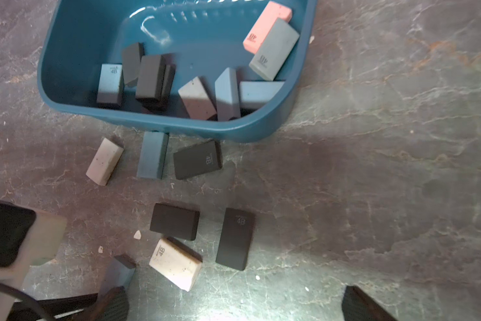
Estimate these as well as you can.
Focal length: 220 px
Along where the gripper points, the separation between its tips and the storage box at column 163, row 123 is 8.9 cm.
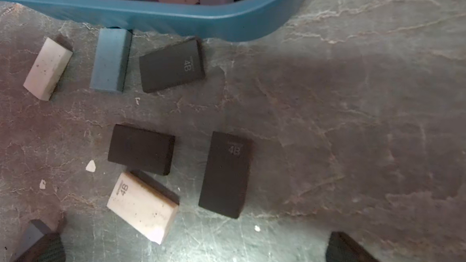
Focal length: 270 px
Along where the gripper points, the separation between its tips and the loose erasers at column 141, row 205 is 6.4 cm.
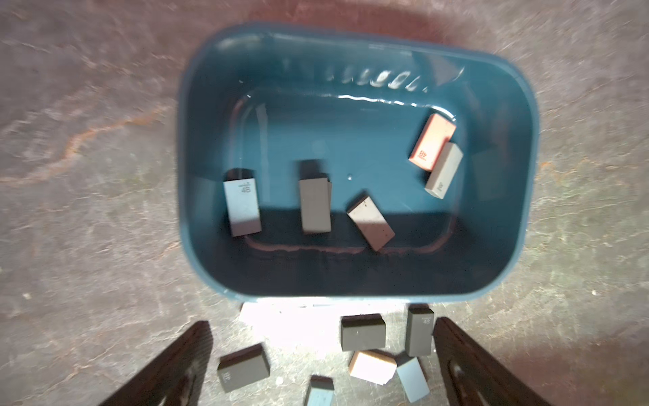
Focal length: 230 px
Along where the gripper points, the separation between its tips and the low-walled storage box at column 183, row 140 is 7.4 cm.
